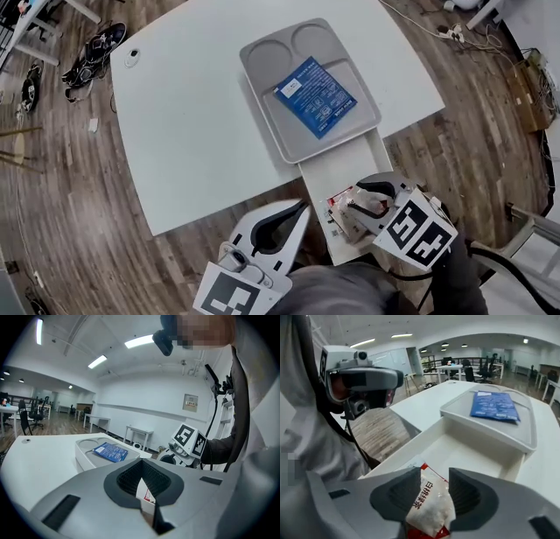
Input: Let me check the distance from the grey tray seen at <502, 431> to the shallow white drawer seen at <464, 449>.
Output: 8.0 cm
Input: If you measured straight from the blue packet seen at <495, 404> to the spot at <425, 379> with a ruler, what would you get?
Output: 477.4 cm
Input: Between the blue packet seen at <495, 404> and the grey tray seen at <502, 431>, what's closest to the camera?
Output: The grey tray
